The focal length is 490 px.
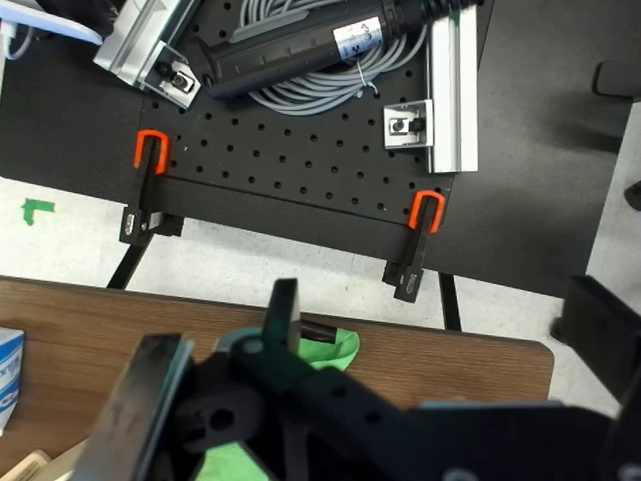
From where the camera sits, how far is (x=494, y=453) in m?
0.078

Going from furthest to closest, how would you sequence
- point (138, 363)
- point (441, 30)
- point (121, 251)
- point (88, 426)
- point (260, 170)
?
point (121, 251)
point (88, 426)
point (260, 170)
point (441, 30)
point (138, 363)

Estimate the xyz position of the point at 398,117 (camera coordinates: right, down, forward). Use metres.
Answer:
(0.074, -0.116, 0.459)

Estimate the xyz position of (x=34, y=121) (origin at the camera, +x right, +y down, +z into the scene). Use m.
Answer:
(-0.274, -0.114, 0.489)

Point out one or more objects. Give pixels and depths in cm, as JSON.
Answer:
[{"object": "black bench", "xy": [537, 153], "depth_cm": 46.7}]

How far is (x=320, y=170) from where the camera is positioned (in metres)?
0.472

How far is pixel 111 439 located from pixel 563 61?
19.69 inches

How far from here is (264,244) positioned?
119.2cm

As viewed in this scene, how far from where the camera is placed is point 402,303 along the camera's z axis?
1.198m

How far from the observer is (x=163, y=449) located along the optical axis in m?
0.088

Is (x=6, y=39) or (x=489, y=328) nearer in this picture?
(x=6, y=39)

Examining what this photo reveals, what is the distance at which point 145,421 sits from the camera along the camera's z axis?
90mm

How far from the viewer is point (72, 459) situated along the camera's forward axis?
461 mm

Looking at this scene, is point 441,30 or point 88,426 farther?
point 88,426

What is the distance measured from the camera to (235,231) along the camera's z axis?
3.909 ft

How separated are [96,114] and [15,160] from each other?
0.302 ft

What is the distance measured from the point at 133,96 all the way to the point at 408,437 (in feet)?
1.567

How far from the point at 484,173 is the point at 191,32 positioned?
0.308 meters
